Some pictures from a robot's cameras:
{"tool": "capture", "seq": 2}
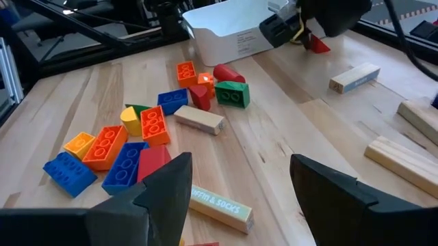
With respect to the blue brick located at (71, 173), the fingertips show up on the right side of the frame.
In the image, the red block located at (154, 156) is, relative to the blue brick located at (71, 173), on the right.
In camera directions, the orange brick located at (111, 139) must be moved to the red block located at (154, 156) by 7.3 cm right, 1.6 cm down and 5.1 cm back.
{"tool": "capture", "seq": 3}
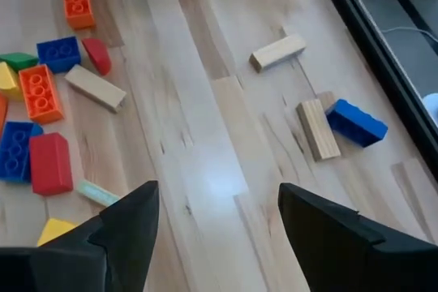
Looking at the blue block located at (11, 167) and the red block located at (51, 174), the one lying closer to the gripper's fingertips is the red block.
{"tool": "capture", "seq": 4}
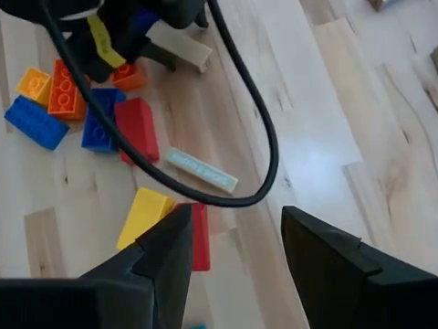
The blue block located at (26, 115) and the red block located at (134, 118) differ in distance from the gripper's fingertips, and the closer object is the red block.
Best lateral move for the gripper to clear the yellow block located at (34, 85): right.
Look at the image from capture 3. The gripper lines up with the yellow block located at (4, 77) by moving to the left.
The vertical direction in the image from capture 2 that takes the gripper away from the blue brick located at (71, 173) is up.
